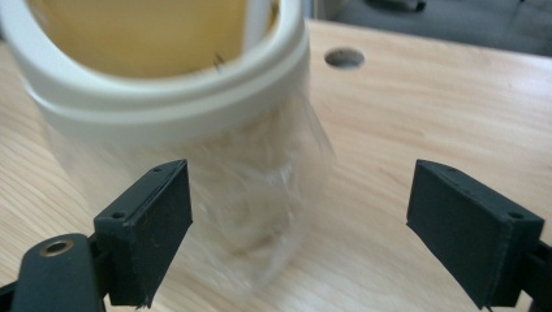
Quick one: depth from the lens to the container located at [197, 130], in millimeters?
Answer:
around 104 millimetres
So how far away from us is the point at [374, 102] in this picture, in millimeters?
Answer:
around 297 millimetres
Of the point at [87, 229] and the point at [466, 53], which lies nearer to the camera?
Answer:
the point at [87, 229]
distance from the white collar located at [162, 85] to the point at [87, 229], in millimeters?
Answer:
around 192 millimetres
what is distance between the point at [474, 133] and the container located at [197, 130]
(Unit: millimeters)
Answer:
around 261 millimetres
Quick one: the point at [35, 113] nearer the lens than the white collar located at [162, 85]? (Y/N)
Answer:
N
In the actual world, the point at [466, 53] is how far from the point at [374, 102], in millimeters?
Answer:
around 148 millimetres
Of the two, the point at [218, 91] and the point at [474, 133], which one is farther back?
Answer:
the point at [474, 133]
